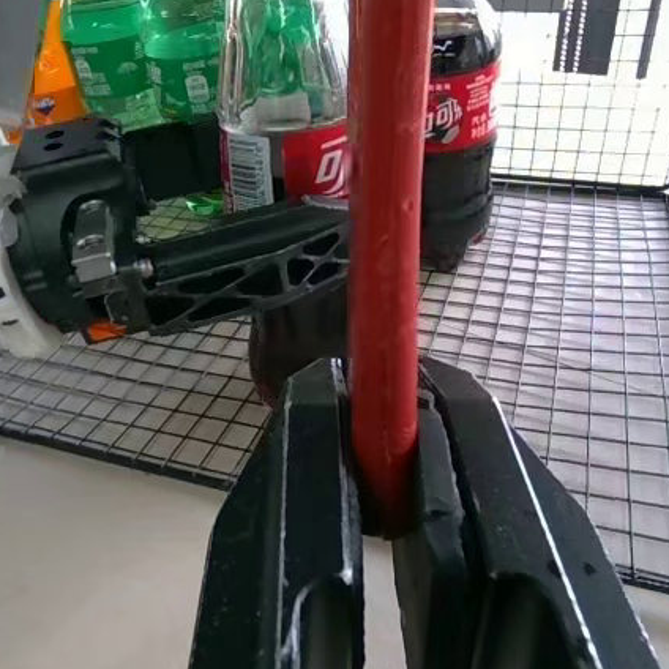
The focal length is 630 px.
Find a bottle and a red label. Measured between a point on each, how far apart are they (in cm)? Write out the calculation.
Bottle: at (458, 201), depth: about 27.2 cm
Red label: at (461, 108), depth: about 24.6 cm
Difference in the image plane: about 3.2 cm
Depth difference = 27.2 - 24.6 = 2.6 cm
Straight-line distance = sqrt(difference in the image plane^2 + depth difference^2) = sqrt(3.2^2 + 2.6^2) = 4.1 cm
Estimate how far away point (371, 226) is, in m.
0.062
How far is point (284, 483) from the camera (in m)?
0.066
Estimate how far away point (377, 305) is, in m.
0.063
